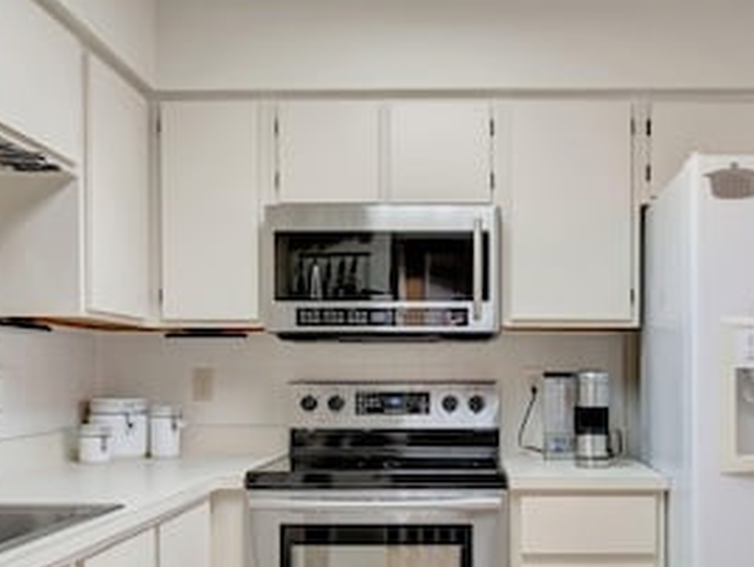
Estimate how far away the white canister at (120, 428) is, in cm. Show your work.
Edges: (85, 421), (148, 421)
Physical size ≈ 21.0 cm
Size in pixels = 148 − 85 = 63 px
Focal length ≈ 860 px
Distance = focal length × physical size ÷ size in pixels = 860 × 21.0 ÷ 63 = 286.7 cm
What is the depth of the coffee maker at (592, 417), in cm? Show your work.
Edges: (590, 371), (593, 463)
Physical size ≈ 30.5 cm
Size in pixels = √((593 − 590)² + (463 − 371)²) = 92 px
Distance = focal length × physical size ÷ size in pixels = 860 × 30.5 ÷ 92 = 285.1 cm
